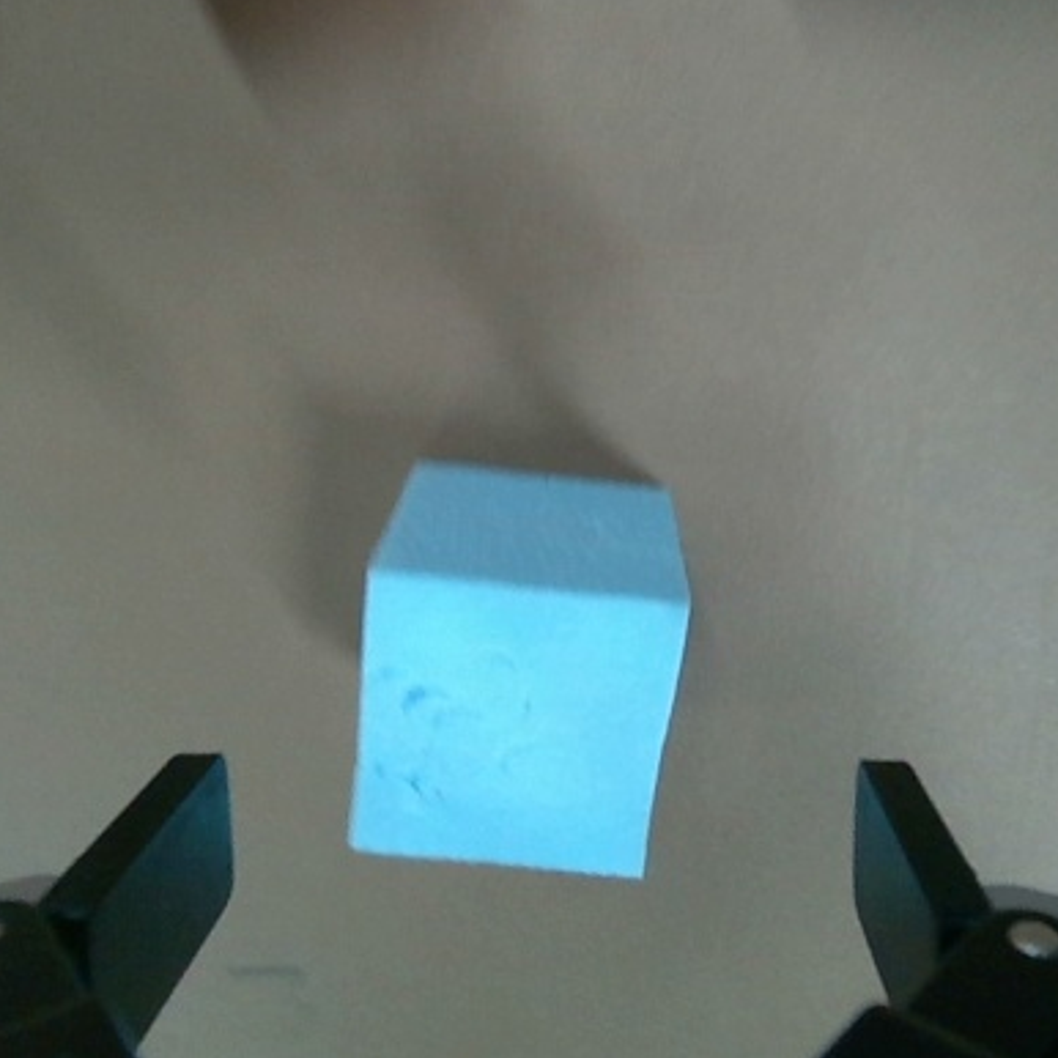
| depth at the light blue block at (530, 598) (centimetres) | 18.9 |
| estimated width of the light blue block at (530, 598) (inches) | 2.2 |
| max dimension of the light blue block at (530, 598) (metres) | 0.082 |
